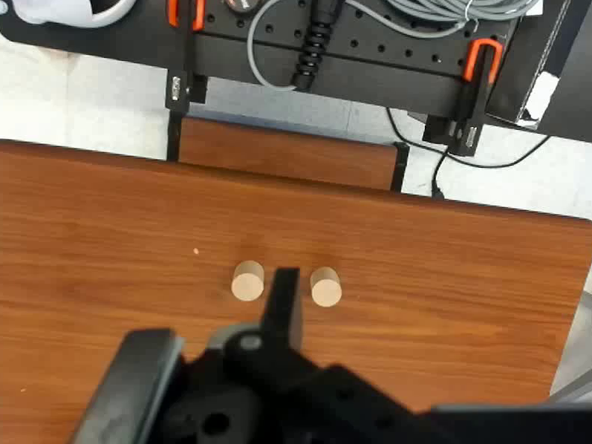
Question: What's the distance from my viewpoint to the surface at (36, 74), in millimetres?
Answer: Approx. 1218 mm.

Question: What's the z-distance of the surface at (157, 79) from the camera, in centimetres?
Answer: Approx. 122.3 cm.

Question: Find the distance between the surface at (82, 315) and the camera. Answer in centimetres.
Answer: Approx. 55.3 cm.

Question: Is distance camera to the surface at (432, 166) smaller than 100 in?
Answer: Yes.

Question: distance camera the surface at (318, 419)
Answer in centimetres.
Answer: Approx. 8.6 cm.

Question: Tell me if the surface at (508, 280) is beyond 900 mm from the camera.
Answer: No.

